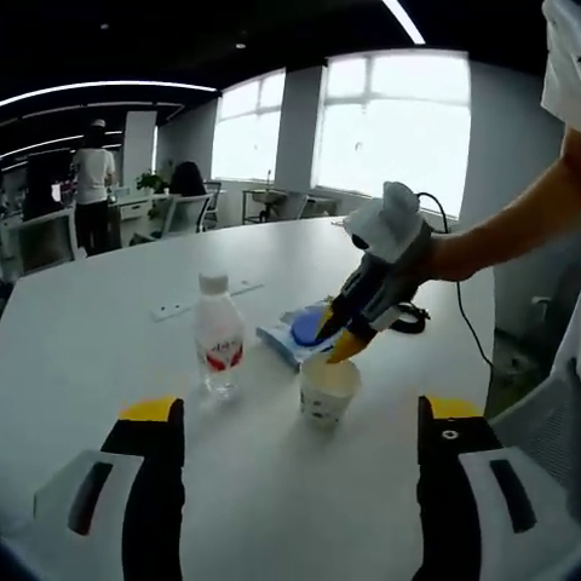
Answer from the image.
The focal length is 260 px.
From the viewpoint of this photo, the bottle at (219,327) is 26.4 centimeters away.
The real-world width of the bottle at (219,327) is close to 5.6 centimeters.
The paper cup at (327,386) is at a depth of 25.8 centimeters.
